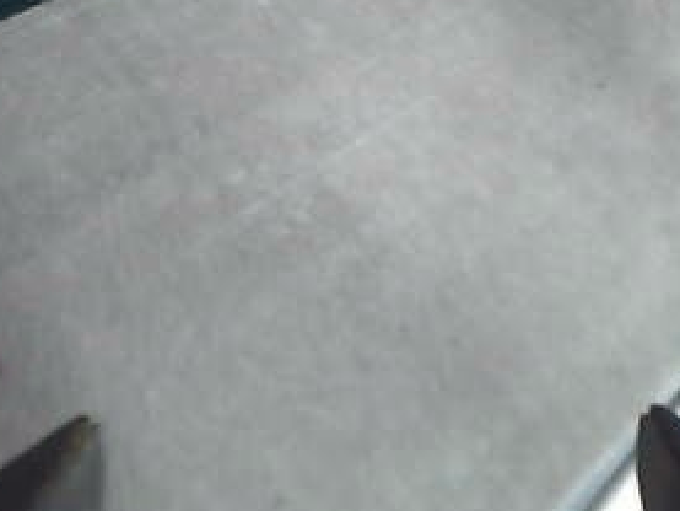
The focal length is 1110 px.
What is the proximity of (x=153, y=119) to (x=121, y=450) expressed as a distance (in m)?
0.118

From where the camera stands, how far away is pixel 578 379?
406mm

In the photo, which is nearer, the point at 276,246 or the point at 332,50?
the point at 276,246

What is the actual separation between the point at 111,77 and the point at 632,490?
9.15 inches

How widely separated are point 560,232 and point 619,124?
0.070m

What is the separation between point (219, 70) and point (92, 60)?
0.046 m

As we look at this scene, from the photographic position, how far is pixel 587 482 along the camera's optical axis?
0.390 m

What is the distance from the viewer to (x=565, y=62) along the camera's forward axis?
0.479m

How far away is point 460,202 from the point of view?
1.388ft

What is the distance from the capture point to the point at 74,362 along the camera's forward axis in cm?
34.3

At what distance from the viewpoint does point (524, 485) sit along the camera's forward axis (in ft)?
1.245

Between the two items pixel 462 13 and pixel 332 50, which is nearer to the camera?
pixel 332 50

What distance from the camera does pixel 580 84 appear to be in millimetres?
476

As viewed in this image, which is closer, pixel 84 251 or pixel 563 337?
pixel 84 251

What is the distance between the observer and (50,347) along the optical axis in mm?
342

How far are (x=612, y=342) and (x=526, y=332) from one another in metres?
0.037

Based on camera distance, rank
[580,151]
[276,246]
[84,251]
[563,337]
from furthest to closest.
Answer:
1. [580,151]
2. [563,337]
3. [276,246]
4. [84,251]

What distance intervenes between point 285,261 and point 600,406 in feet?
0.412

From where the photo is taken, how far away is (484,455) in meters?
0.379

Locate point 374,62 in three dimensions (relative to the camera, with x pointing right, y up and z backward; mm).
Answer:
(14, 77, -439)

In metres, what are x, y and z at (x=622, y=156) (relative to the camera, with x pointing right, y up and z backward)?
(0.119, 0.042, -0.466)

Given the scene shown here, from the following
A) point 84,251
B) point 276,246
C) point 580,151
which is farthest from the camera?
point 580,151

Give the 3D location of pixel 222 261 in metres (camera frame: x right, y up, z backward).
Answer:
(-0.039, -0.002, -0.375)
